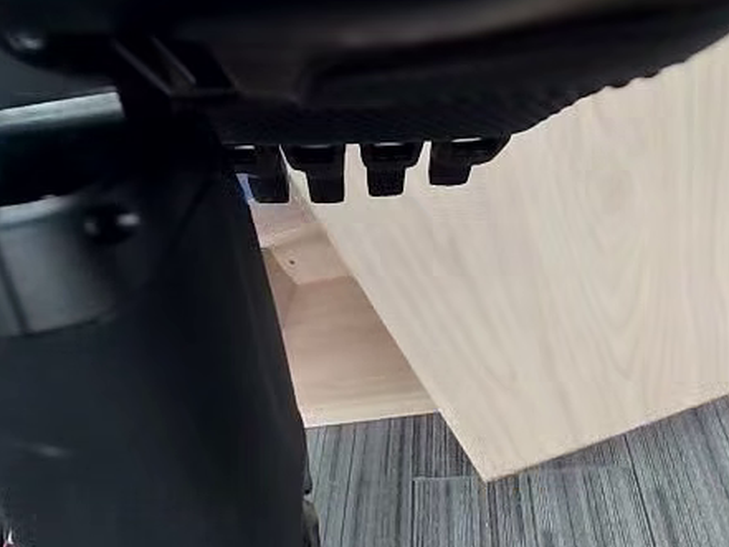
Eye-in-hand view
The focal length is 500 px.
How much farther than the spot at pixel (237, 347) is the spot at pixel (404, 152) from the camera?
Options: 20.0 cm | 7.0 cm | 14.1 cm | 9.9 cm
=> 7.0 cm
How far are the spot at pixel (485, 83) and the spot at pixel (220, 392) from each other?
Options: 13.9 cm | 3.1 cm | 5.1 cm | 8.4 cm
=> 5.1 cm
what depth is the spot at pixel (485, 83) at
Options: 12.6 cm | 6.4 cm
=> 6.4 cm
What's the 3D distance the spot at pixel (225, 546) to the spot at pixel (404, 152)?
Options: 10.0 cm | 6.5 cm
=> 10.0 cm
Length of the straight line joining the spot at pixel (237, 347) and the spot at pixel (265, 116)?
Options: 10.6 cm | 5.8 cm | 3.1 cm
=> 3.1 cm
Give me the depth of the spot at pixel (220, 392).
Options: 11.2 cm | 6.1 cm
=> 6.1 cm
